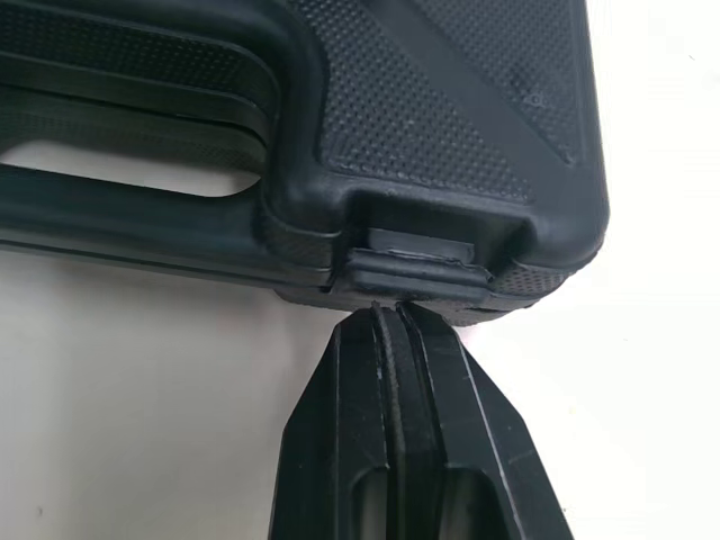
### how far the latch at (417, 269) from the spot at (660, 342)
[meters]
0.097

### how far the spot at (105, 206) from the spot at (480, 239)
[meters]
0.068

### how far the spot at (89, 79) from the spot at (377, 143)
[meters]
0.061

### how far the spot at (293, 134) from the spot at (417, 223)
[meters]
0.026

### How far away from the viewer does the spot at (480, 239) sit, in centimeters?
8.1

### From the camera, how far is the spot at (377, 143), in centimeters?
7.3

